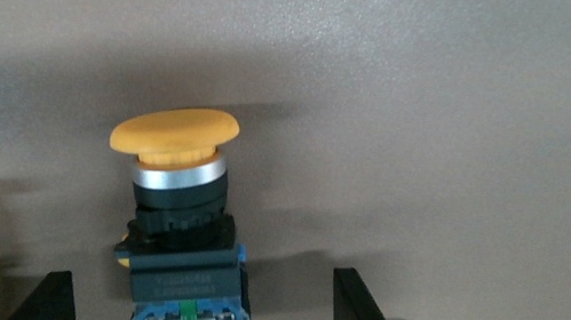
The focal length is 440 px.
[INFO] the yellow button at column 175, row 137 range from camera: 13.5 cm
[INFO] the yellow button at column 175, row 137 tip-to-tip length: 4.0 cm
